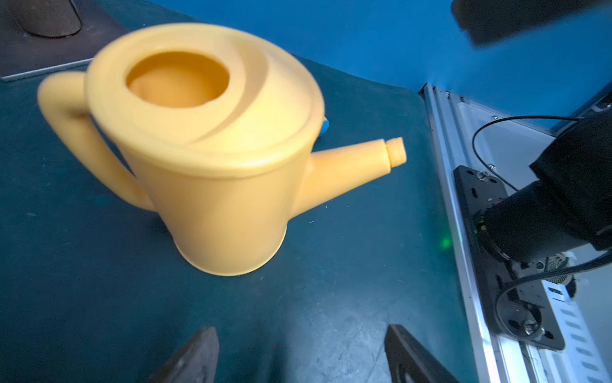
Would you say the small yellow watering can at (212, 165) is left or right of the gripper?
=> left
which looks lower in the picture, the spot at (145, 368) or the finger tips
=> the spot at (145, 368)
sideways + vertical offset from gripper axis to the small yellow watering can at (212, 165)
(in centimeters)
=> left 3.0, up 6.6
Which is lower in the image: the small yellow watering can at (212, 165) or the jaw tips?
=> the jaw tips
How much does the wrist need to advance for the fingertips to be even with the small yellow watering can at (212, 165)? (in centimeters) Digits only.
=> 0.6
